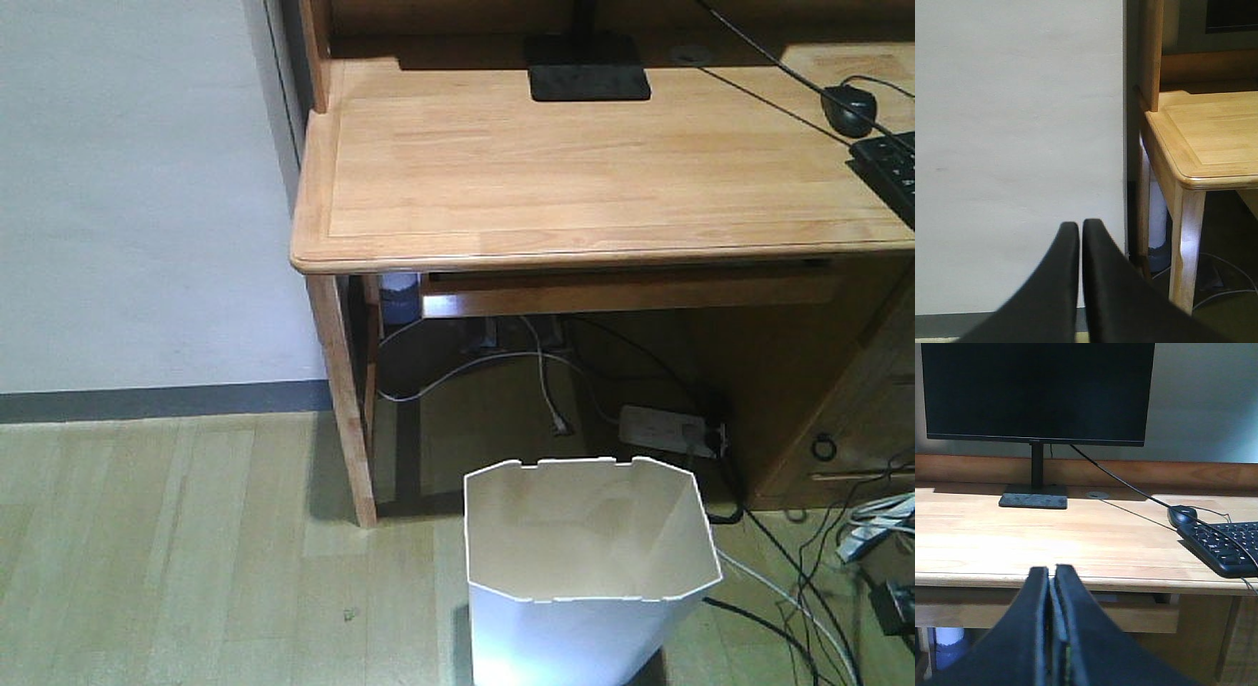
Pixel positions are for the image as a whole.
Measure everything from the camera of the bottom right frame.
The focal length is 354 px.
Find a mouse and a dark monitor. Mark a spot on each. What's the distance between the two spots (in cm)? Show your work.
Mouse: pixel (1181, 515), depth ≈ 77.8 cm
Dark monitor: pixel (1036, 388), depth ≈ 83.2 cm
Difference in the image plane ≈ 43.3 cm
Depth difference = 83.2 − 77.8 = 5.4 cm
Distance = √(difference in the image plane² + depth difference²) = √(43.3² + 5.4²) = 43.6 cm
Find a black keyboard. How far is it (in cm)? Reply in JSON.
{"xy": [1236, 549], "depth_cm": 62.3}
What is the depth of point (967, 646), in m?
1.363
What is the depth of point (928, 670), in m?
1.266
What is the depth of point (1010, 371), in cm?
82.2
